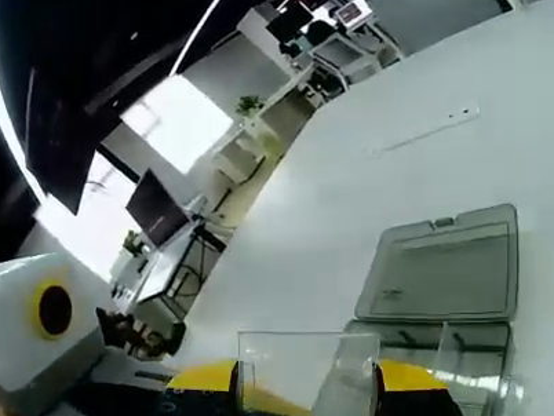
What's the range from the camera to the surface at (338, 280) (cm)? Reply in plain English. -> In camera coordinates, the surface at (338, 280) has a depth of 40.0 cm.
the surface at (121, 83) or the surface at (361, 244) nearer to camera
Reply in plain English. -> Of the surface at (361, 244) and the surface at (121, 83), the one nearer the lens is the surface at (361, 244).
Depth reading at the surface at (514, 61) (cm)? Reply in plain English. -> The surface at (514, 61) is at a depth of 39.1 cm.
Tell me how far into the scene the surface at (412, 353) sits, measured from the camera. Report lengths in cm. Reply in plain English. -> The camera depth at the surface at (412, 353) is 23.2 cm.
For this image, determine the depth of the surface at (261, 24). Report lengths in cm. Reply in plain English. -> The camera sees the surface at (261, 24) at a depth of 501.5 cm.
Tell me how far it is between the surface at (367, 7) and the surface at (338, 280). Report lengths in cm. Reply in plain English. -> The surface at (367, 7) and the surface at (338, 280) sit about 286.3 cm from each other.
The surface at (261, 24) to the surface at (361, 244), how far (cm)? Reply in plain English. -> The 3D distance between the surface at (261, 24) and the surface at (361, 244) comes to 597.5 cm.
